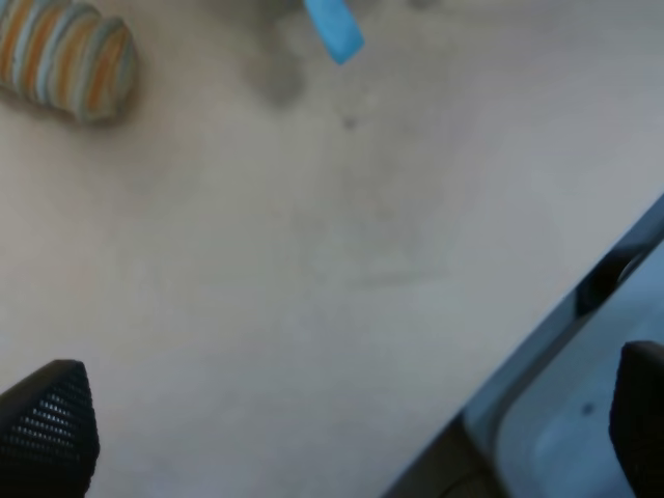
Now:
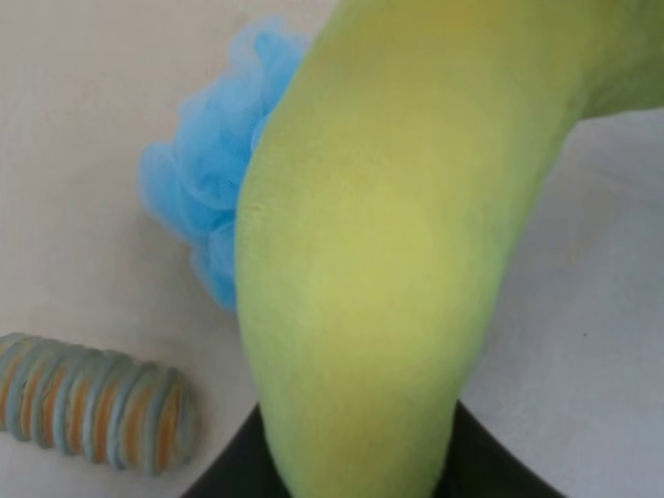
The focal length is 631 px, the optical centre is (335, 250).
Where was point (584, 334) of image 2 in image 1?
[516, 66]
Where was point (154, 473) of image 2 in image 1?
[82, 110]
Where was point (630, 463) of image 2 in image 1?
[530, 185]
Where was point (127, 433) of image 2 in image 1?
[65, 53]
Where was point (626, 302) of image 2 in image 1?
[557, 43]
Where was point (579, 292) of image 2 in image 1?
[520, 27]
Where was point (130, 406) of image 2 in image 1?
[73, 28]
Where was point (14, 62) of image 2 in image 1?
out of view
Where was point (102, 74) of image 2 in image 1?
out of view
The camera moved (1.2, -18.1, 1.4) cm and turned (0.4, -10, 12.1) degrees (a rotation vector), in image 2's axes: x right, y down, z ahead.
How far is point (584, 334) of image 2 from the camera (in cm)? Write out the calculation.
Same point in image 1: (516, 66)
Lens distortion: small
Corrected for the turn = (516, 66) rotated by (-0.4, 10, -12.1) degrees = (595, 11)
Disparity in y = 11 − 334 = -323 px
Pixels from centre = 11 − 250 = -239 px
Depth = (focal length × move down − pixels from centre × move ahead) ÷ disparity = (631 × (-18.1) − (-239) × 1.4) ÷ (-323) = (-11421.1 − (-334.6)) ÷ (-323) = -11086.5 ÷ (-323) = 34.3 cm
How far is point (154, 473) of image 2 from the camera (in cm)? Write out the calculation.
Same point in image 1: (82, 110)
Lens distortion: small
Corrected for the turn = (82, 110) rotated by (-0.4, 10, -12.1) degrees = (181, 164)
Disparity in y = 164 − 473 = -309 px
Pixels from centre = 164 − 250 = -86 px
Depth = (focal length × move down − pixels from centre × move ahead) ÷ disparity = (631 × (-18.1) − (-86) × 1.4) ÷ (-309) = (-11421.1 − (-120.4)) ÷ (-309) = -11300.7 ÷ (-309) = 36.6 cm
